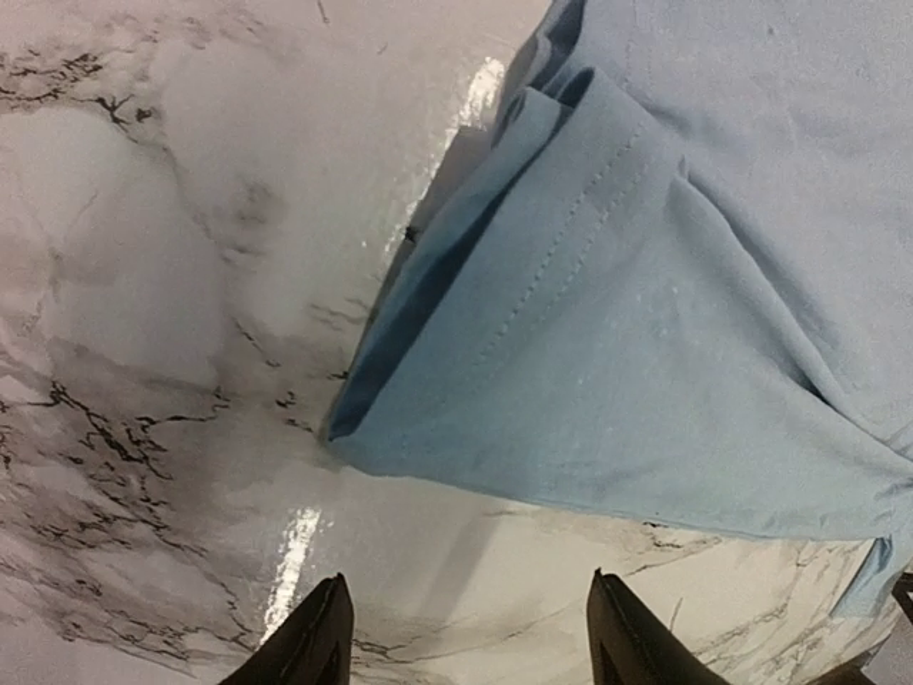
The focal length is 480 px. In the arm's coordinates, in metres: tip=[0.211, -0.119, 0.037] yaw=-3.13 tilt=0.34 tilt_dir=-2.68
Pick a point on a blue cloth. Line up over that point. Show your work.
Blue cloth: pixel (648, 321)
Going straight down, the gripper lands at: (432, 519)
Offset right in the picture ≈ 0.064 m
Offset up in the picture ≈ 0.048 m
Picture right, in the arm's axes = (cos(yaw), sin(yaw)) = (cos(-3.13), sin(-3.13)) = (-1.000, -0.012)
Picture up, in the arm's axes = (-sin(yaw), cos(yaw)) = (0.012, -1.000)
Move = offset right × picture right + offset up × picture up = 0.064 × (-1.000, -0.012) + 0.048 × (0.012, -1.000) = (-0.063, -0.049) m
Goal = tip + move = (0.211, -0.119) + (-0.063, -0.049) = (0.148, -0.168) m
Distance to move = √((-0.063)² + (-0.049)²) = 0.080 m
Lined up before moving (within 0.02 m)? 0.080 ≥ 0.02, so no
